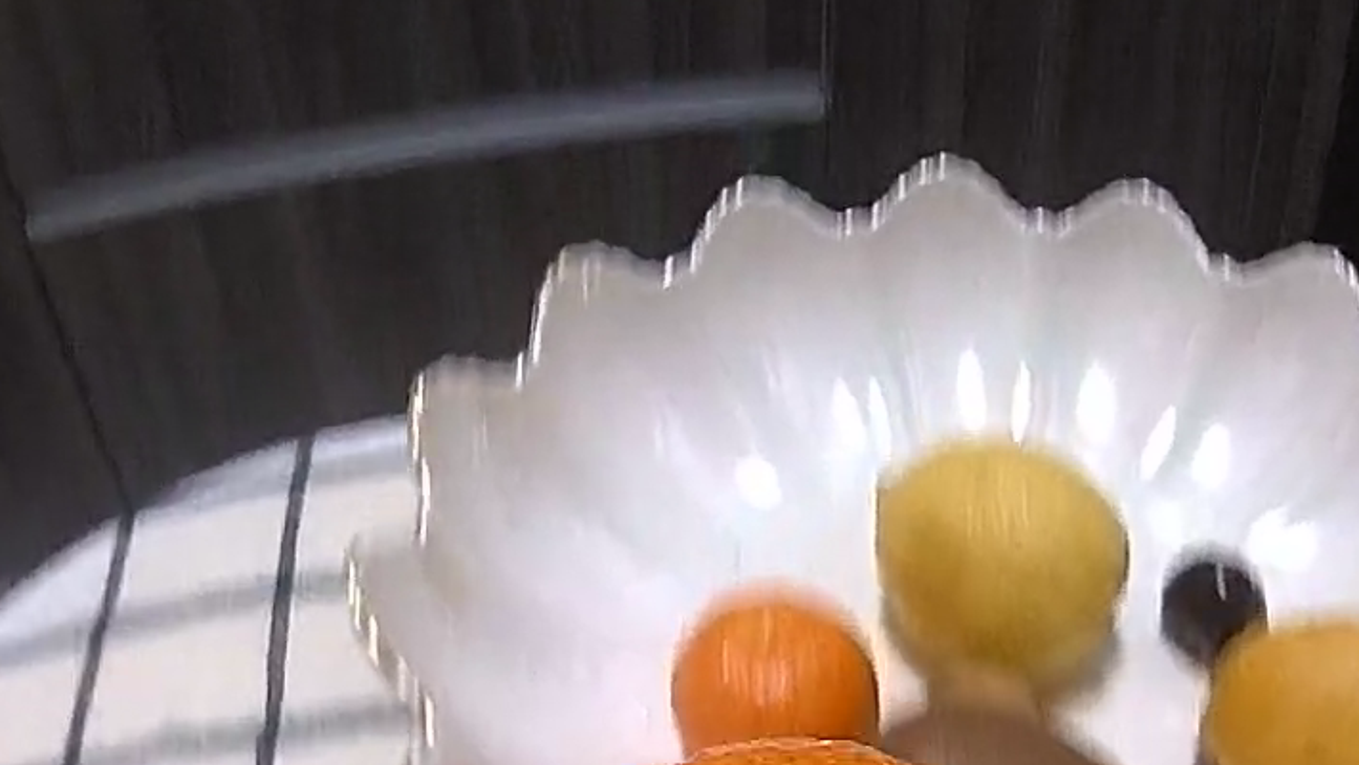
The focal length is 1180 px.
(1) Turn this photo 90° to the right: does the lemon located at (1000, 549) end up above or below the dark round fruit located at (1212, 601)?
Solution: above
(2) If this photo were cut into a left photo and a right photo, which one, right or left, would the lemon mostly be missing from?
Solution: left
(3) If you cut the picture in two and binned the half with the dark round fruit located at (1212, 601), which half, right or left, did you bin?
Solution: right
